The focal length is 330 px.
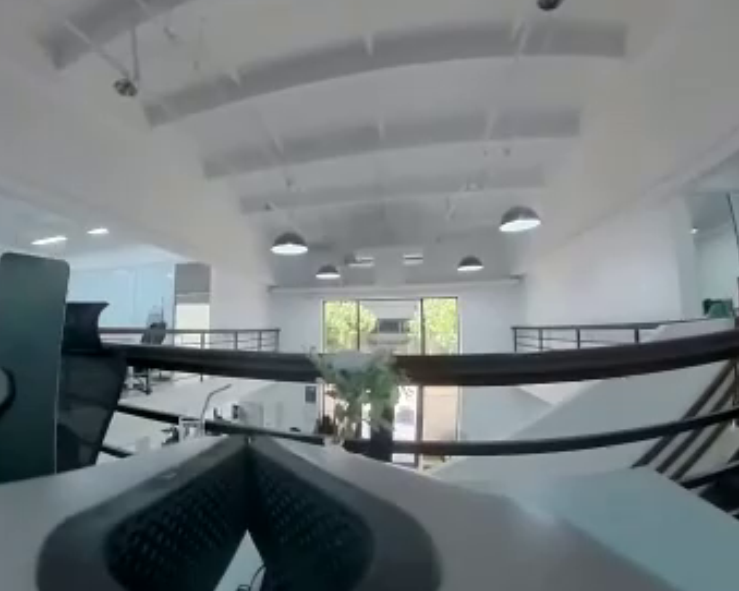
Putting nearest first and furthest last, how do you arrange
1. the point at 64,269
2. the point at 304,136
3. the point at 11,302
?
1. the point at 11,302
2. the point at 64,269
3. the point at 304,136

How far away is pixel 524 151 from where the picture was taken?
475.7 cm

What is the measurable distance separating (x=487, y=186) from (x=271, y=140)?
11.647ft

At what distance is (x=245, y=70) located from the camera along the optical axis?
3014 mm

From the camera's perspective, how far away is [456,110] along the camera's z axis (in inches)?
160.07

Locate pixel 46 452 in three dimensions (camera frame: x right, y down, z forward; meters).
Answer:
(-0.163, 0.092, 0.111)

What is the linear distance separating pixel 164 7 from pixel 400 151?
11.618 feet

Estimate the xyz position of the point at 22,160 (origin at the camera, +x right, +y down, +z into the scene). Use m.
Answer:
(-3.403, -1.407, 1.938)

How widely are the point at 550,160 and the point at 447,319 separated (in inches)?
152.33

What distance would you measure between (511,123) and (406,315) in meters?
4.411

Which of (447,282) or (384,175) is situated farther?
(447,282)

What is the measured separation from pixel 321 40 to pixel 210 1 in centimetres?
122.5

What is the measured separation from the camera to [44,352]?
0.123 meters

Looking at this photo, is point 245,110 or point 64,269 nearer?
point 64,269

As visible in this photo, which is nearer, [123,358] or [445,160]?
[123,358]

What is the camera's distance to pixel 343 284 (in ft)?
24.328

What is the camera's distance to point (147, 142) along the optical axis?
3465 mm

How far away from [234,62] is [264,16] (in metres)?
0.724

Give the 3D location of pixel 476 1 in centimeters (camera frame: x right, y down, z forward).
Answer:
(115.3, -254.2, 242.5)

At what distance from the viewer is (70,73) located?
6.383ft

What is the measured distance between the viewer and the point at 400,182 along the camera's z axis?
5591 millimetres

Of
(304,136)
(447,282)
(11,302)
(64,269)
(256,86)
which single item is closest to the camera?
(11,302)

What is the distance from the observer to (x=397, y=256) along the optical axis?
7.283 m
